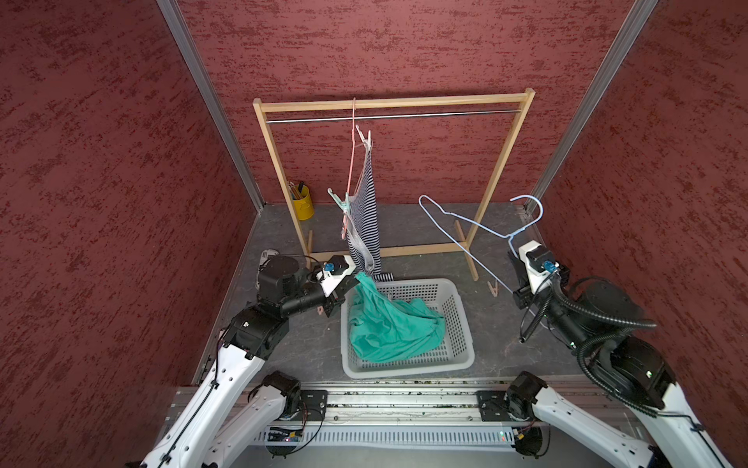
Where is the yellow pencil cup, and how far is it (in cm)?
(304, 211), 112.3 cm
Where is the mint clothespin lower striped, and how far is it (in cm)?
(345, 205), 60.7 cm
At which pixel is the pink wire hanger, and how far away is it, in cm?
(344, 227), 59.5 cm
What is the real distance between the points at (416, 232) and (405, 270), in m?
0.19
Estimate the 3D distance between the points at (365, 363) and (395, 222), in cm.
56.1
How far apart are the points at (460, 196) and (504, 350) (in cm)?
63.6
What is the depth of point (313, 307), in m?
0.58
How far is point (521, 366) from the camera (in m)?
0.83
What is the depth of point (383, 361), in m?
0.81
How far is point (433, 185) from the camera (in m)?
1.17
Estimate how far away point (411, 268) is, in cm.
104.1
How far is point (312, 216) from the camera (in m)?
1.19
